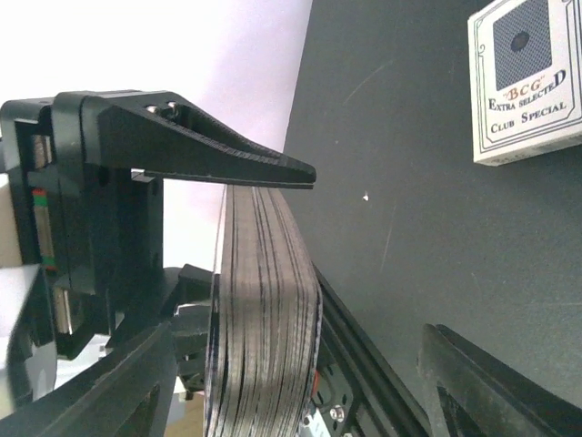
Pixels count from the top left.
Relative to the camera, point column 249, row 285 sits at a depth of 0.080 m.
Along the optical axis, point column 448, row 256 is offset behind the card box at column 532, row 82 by 0.067 m.
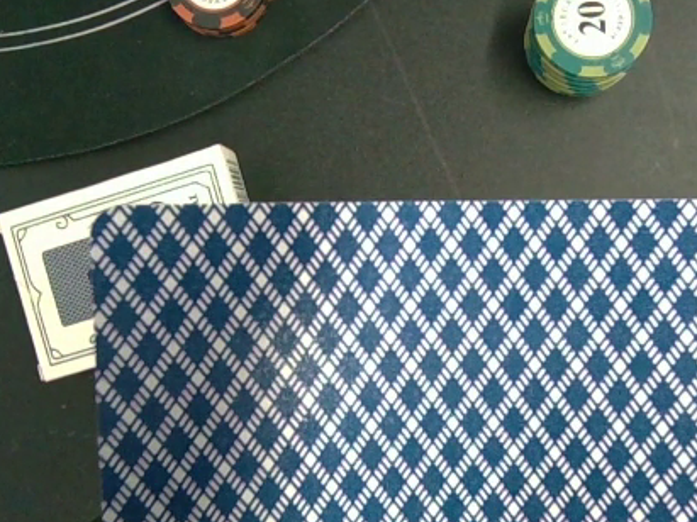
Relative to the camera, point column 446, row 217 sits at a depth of 0.065 m.
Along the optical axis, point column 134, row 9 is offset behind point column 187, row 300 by 0.205 m.
